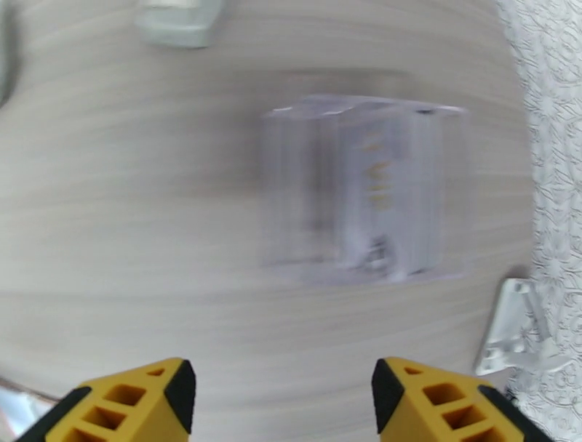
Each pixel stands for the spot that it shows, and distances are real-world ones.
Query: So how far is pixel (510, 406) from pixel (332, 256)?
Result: About 16.2 cm.
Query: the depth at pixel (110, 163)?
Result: About 17.4 cm.
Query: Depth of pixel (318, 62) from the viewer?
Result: About 19.5 cm.
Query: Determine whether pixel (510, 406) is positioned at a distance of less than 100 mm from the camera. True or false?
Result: True.
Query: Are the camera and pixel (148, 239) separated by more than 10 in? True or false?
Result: False.
